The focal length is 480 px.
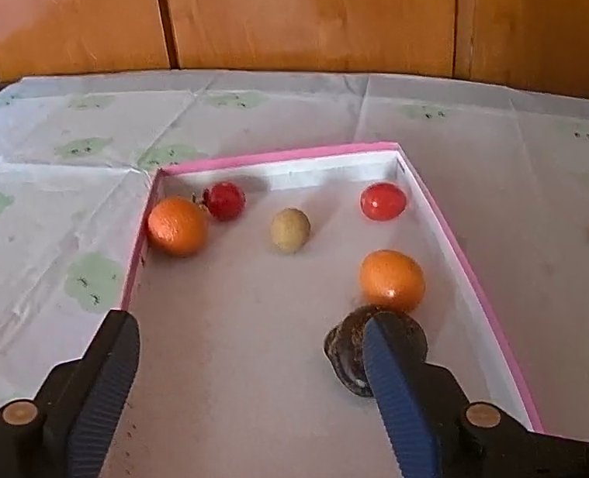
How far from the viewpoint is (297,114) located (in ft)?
1.50

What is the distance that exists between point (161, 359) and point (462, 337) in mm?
163

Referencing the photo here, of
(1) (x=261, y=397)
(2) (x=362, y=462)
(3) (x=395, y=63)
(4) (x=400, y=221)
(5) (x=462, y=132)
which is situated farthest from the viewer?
(3) (x=395, y=63)

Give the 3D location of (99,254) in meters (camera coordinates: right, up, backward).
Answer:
(-0.137, -0.013, -0.318)

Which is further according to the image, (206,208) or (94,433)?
(206,208)

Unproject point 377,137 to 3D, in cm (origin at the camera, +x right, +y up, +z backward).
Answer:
(7.5, 9.0, -41.7)

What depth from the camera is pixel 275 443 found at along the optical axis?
207 millimetres

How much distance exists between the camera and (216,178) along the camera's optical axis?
350mm

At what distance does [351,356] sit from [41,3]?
2.186 ft

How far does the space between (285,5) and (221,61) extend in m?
0.12

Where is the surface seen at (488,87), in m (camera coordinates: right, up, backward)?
(0.228, 0.170, -0.500)

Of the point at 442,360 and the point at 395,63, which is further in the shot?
the point at 395,63

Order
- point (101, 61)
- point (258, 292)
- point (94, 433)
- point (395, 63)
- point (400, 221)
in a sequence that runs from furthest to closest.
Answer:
point (101, 61) > point (395, 63) > point (400, 221) > point (258, 292) > point (94, 433)

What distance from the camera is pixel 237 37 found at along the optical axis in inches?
22.00

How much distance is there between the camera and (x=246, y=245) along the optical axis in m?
0.31

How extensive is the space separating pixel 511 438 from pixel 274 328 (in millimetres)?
196

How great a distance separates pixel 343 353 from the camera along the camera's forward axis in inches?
8.70

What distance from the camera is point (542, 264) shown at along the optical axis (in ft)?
0.95

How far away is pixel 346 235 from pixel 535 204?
15.8 cm

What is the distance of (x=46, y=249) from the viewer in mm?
323

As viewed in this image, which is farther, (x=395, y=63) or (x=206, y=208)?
(x=395, y=63)

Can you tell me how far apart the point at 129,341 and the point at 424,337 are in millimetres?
165

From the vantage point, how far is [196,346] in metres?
0.25
